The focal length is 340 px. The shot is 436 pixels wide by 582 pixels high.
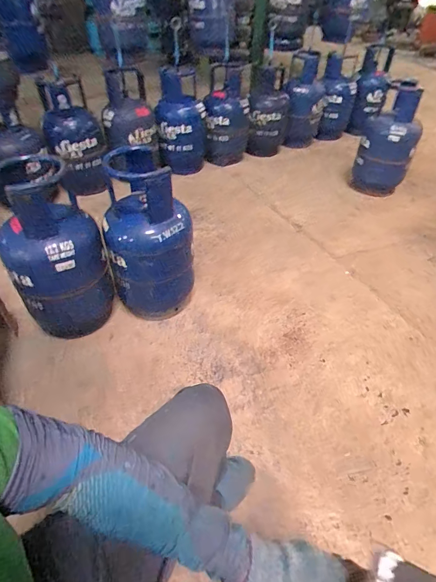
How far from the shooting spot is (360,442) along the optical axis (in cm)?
96.1

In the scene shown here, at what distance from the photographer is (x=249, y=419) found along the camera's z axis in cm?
100.3

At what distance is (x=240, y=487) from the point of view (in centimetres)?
79.6

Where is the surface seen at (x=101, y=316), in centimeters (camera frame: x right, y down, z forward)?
(-40.8, 9.0, 118.7)

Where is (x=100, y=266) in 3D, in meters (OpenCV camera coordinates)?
(-0.373, -0.076, 1.076)

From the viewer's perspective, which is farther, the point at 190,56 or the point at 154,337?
the point at 190,56

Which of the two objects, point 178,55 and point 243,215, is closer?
point 243,215

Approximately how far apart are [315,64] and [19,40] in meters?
1.84

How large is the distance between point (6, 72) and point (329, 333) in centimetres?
154.6

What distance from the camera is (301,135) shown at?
236.0cm

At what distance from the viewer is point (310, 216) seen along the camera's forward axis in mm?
1833

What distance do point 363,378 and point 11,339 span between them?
1.14 m

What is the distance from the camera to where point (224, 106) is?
1.97 meters

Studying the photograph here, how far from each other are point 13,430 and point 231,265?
122.2 cm

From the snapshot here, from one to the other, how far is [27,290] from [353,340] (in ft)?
3.61

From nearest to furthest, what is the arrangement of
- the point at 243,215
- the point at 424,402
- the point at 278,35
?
the point at 424,402 → the point at 243,215 → the point at 278,35

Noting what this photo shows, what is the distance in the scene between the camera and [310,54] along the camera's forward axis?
230.1cm

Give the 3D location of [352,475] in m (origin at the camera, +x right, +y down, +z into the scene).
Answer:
(0.354, 0.486, 0.894)

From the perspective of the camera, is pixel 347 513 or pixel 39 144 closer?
pixel 347 513

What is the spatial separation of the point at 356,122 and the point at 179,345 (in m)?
2.25

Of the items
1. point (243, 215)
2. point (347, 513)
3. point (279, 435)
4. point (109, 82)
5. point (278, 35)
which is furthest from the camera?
point (278, 35)

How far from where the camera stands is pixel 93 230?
1009mm

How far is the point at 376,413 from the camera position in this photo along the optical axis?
103.3 centimetres
